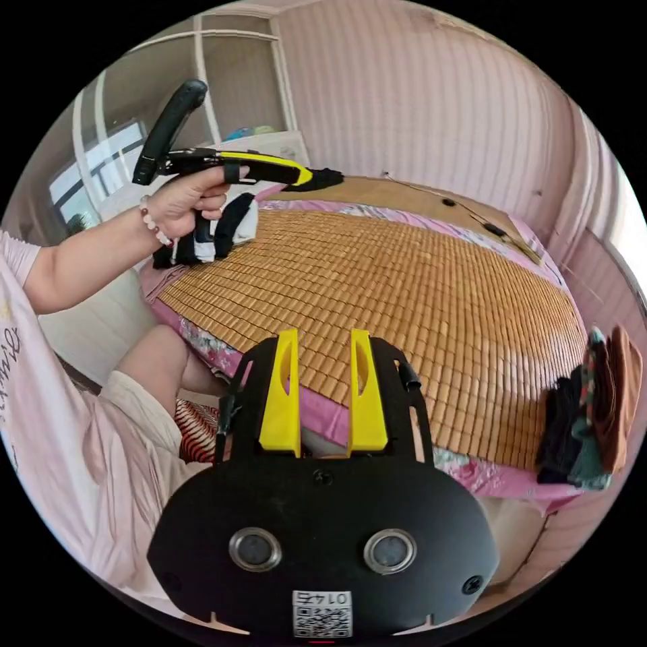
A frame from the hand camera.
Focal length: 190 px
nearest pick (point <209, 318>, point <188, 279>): Point <209, 318>
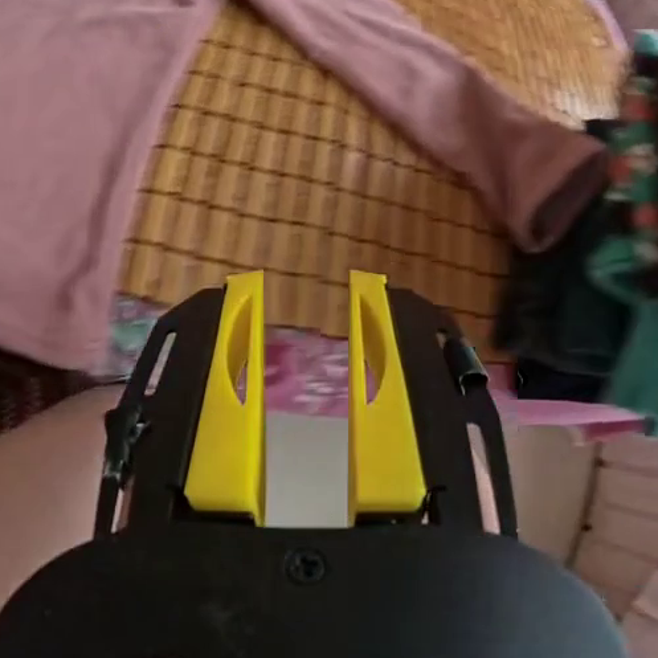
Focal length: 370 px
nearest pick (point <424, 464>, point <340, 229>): Point <424, 464>
